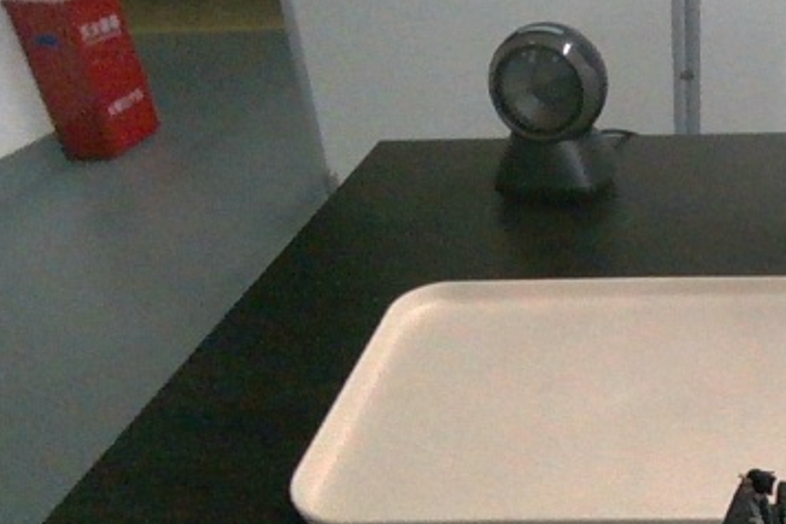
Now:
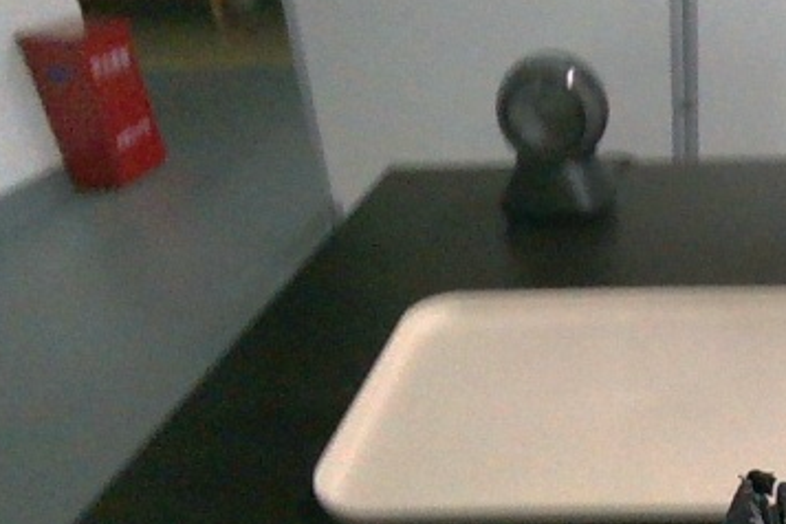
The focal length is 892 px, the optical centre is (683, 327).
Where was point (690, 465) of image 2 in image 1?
[691, 469]
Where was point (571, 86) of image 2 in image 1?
[567, 61]
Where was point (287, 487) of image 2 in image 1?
[263, 493]
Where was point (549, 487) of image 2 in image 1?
[542, 493]
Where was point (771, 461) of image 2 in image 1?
[775, 463]
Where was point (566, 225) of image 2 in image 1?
[563, 205]
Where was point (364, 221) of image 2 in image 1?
[352, 200]
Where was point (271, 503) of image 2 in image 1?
[247, 509]
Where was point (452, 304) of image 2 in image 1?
[442, 292]
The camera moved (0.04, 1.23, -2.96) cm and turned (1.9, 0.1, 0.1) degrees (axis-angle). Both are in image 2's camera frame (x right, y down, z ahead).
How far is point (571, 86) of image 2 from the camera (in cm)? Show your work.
In image 1: (567, 61)
Lens distortion: small
Corrected for the turn = (567, 61) rotated by (-1.9, -0.1, -0.1) degrees = (566, 93)
Disparity in y = 93 − 86 = 7 px, too small to triangulate
Estimated depth ≈ 70.5 cm
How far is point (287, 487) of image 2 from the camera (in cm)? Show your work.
In image 1: (263, 493)
Lens distortion: small
Corrected for the turn = (263, 493) rotated by (-1.9, -0.1, -0.1) degrees = (259, 525)
Disparity in y = 525 − 487 = 38 px
Pixels from centre = 525 − 327 = 198 px
Depth = (focal length × move down − pixels from centre × move ahead) ÷ disparity = (892 × 1.23 − 198 × (-2.96)) ÷ 38 = (1097.16 − (-586.08)) ÷ 38 = 1683.24 ÷ 38 = 44.3 cm
